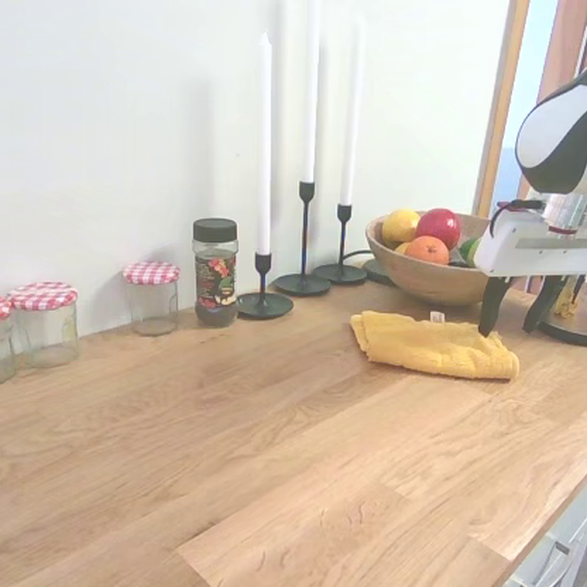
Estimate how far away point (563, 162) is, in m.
0.53
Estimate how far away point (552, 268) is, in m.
0.73
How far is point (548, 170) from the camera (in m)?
0.54
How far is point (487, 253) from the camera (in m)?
0.69
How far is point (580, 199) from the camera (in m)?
0.65
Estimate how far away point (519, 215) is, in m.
0.68
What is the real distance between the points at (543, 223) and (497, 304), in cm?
11.8
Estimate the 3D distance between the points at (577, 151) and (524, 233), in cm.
16.4
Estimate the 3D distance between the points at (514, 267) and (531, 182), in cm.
14.9
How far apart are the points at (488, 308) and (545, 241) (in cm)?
11.2
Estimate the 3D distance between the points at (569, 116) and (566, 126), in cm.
0.9
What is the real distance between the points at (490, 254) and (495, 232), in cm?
2.8
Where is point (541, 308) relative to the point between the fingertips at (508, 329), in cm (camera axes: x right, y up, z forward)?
4.2, 3.0, -1.0
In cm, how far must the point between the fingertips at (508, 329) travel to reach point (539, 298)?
6.1
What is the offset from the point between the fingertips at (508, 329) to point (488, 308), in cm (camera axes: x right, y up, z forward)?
-4.2, 2.9, -3.7
